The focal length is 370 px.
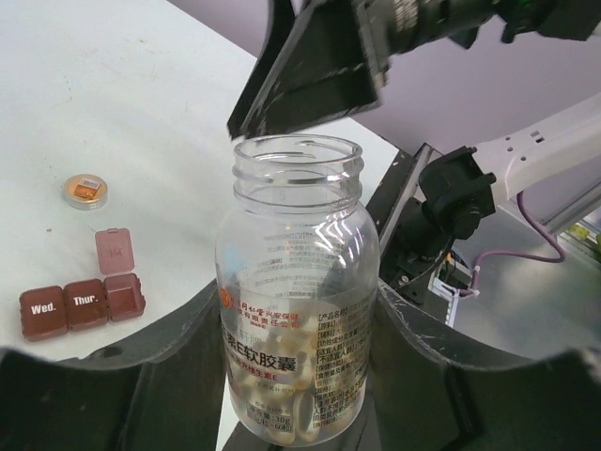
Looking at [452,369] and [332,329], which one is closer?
[452,369]

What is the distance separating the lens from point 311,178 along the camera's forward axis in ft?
0.307

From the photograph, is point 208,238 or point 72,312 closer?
point 72,312

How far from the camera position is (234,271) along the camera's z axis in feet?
0.327

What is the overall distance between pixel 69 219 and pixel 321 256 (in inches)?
14.02

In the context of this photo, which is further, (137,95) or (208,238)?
(137,95)

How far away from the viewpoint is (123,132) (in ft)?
1.513

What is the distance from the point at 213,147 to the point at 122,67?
0.197 metres

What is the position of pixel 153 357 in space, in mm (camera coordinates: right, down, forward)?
(-30, 25, 72)

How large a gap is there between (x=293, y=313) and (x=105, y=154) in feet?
1.379

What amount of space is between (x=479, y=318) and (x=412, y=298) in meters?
0.115

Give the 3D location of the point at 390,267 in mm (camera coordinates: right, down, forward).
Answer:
(112, 50, 476)

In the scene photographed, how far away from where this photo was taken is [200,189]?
1.476 ft

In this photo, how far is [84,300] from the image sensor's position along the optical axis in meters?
0.298

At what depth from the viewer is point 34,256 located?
32.5 cm

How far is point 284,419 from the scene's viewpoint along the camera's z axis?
10.8cm

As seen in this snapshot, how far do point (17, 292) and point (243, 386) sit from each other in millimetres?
292

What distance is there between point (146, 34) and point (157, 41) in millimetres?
25

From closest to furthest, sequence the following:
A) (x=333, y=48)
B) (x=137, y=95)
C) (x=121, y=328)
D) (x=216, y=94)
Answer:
(x=333, y=48), (x=121, y=328), (x=137, y=95), (x=216, y=94)

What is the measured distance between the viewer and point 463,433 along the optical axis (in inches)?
2.38

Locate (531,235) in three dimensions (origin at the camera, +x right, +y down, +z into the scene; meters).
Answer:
(0.435, 0.013, 0.694)

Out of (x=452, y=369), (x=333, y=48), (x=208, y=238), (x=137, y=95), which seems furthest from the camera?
(x=137, y=95)

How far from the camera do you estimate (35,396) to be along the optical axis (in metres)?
0.039
